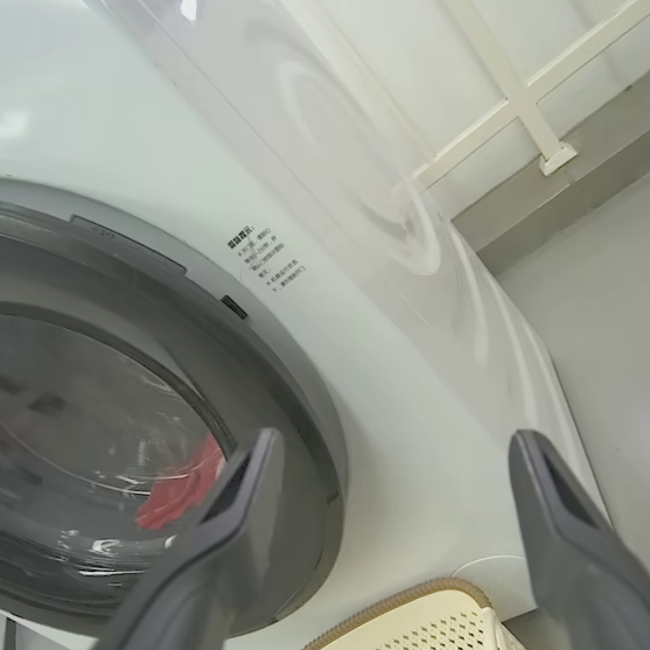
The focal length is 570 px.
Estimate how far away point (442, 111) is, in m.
1.267
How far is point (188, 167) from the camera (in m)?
0.352
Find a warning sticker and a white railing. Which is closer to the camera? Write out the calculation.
Warning sticker: pixel (266, 257), depth ≈ 38.5 cm
White railing: pixel (525, 90), depth ≈ 118.7 cm
Depths: 38.5 < 118.7
Closer: warning sticker
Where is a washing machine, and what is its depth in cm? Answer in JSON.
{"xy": [43, 245], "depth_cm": 33.9}
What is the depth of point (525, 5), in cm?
114.5
